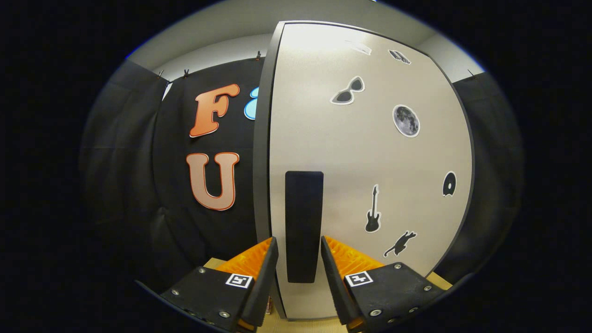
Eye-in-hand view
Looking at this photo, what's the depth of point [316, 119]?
About 17.9 cm.
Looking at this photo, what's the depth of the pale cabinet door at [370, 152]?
About 17.5 cm.
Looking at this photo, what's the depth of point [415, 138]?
About 17.1 cm.
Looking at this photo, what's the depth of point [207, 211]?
About 54.1 cm.
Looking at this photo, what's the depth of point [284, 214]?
About 17.3 cm.
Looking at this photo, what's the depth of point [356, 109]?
About 17.6 cm.
